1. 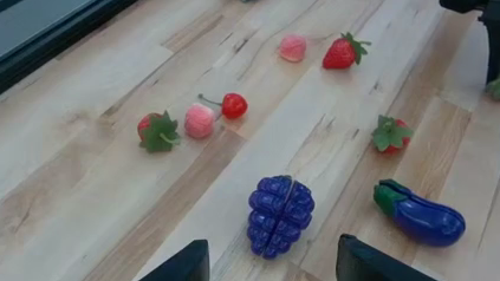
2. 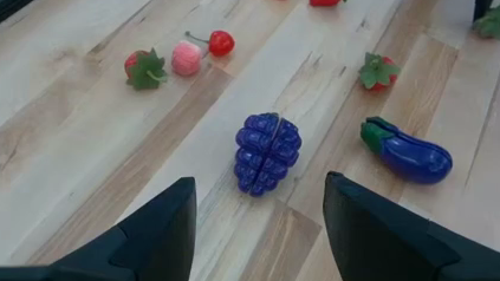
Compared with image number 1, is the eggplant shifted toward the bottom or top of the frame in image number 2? top
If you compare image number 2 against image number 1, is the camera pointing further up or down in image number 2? down
